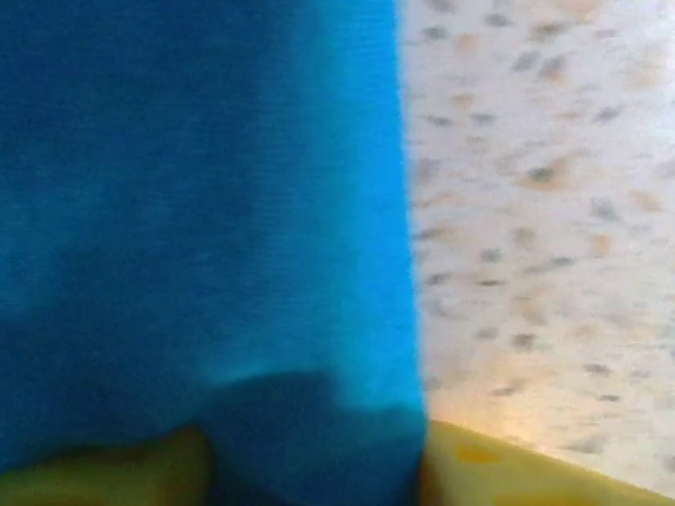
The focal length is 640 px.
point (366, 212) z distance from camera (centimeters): 7.6
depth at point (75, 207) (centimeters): 7.5
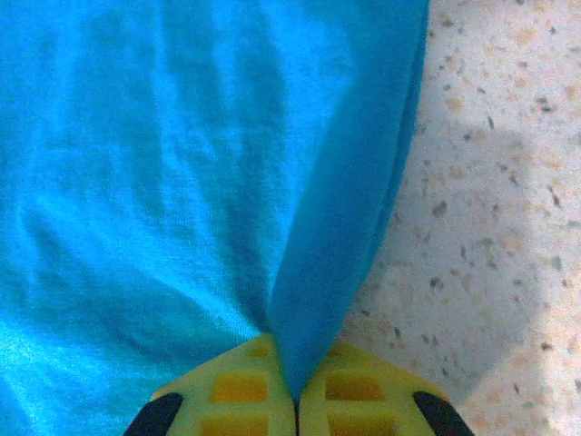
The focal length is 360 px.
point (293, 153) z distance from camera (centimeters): 10.1
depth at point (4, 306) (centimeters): 12.2
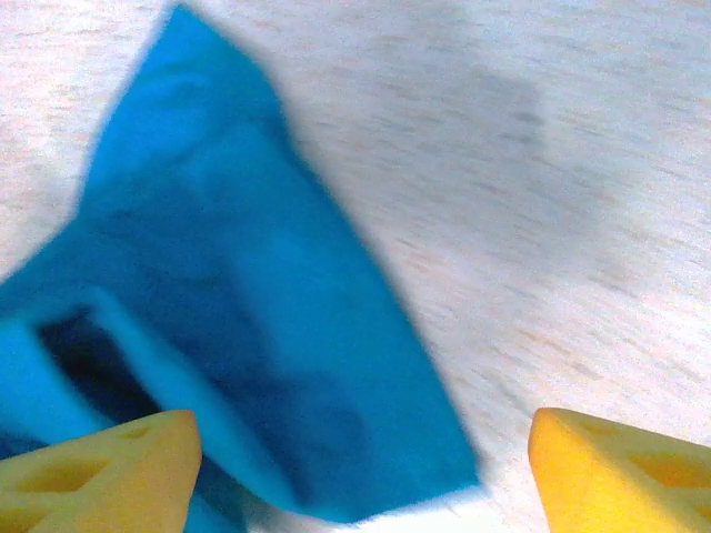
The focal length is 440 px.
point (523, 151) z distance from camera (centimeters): 16.4
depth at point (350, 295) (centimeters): 18.1
